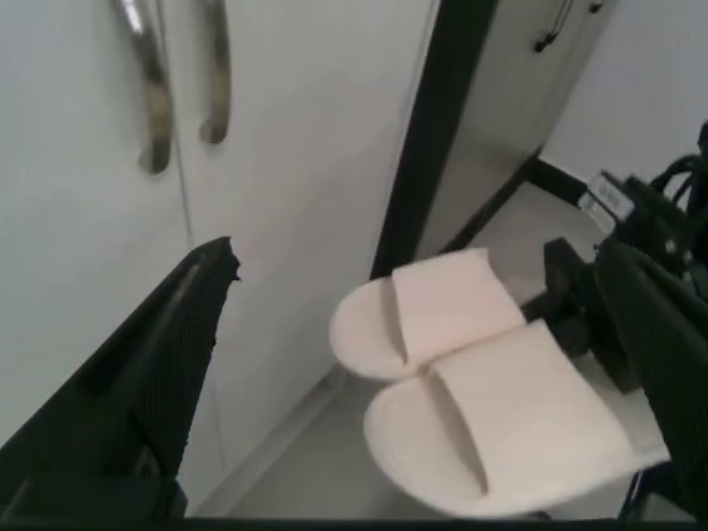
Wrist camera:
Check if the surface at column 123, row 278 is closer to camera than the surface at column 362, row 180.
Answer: yes
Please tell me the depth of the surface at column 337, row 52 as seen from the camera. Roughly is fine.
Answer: 278 millimetres
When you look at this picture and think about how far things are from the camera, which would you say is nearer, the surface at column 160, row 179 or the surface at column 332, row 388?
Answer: the surface at column 160, row 179
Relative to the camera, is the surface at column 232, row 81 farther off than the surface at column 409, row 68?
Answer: no
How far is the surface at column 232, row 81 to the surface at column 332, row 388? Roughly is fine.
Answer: 594 millimetres
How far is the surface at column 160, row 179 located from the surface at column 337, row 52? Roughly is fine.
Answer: 133 millimetres
